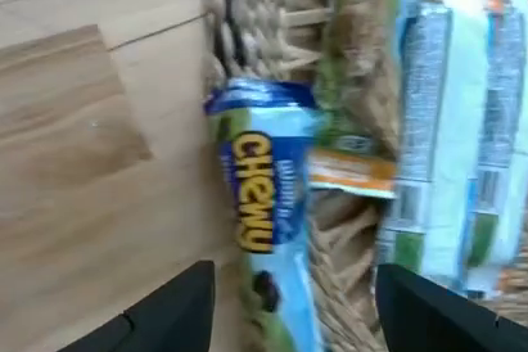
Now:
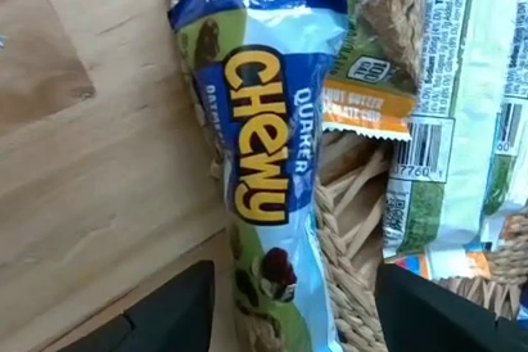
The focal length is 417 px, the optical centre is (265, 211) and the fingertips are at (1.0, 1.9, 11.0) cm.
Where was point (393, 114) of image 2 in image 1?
[376, 177]
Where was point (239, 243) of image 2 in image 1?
[241, 268]
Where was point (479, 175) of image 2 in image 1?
[455, 229]
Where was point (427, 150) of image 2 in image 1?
[408, 207]
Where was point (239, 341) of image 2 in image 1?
out of view
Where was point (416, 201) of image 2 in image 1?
[401, 247]
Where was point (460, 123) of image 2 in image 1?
[437, 186]
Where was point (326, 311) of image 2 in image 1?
[313, 329]
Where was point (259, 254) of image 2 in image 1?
[251, 275]
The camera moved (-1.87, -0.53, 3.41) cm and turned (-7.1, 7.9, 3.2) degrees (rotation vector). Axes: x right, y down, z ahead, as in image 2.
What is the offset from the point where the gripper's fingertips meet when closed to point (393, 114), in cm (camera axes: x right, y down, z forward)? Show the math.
Same point in image 1: (376, 177)
Lens distortion: small
Corrected for the turn = (376, 177) rotated by (7.1, -7.9, -3.2) degrees = (314, 121)
Parallax in x = 314 - 393 = -79 px
Pixels from centre = 314 - 265 = 49 px
Depth = (focal length × move right - pixels from centre × move ahead) / parallax = (417 × (-1.87) - 49 × 3.41) / (-79) = (-779.79 - 167.09) / (-79) = -946.88 / (-79) = 12.0 cm
Right of the camera = (x - centre x) × depth / focal length = (393 - 265) × 12.0 / 417 = 3.7 cm
Down from the camera = (y - centre y) × depth / focal length = (114 - 211) × 12.0 / 417 = -2.8 cm
Offset = (right, down, depth) - fingertips = (3.7, -2.8, 12.0) - (1.0, 1.9, 11.0) = (2.7, -4.7, 1.0) cm
If I closed now, would that point be between the fingertips? no
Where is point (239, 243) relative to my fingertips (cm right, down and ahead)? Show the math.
Same point in image 1: (241, 268)
Lens distortion: small
Corrected for the turn = (241, 268) rotated by (7.1, -7.9, -3.2) degrees = (185, 219)
Parallax in x = 185 - 239 = -54 px
Pixels from centre = 185 - 265 = -80 px
Depth = (focal length × move right - pixels from centre × move ahead) / parallax = (417 × (-1.87) - (-80) × 3.41) / (-54) = (-779.79 - (-272.8)) / (-54) = -506.99 / (-54) = 9.4 cm
Right of the camera = (x - centre x) × depth / focal length = (239 - 265) × 9.4 / 417 = -0.6 cm
Down from the camera = (y - centre y) × depth / focal length = (243 - 211) × 9.4 / 417 = 0.7 cm
Offset = (right, down, depth) - fingertips = (-0.6, 0.7, 9.4) - (1.0, 1.9, 11.0) = (-1.6, -1.2, -1.6) cm
If I closed now, would that point be between the fingertips? maybe
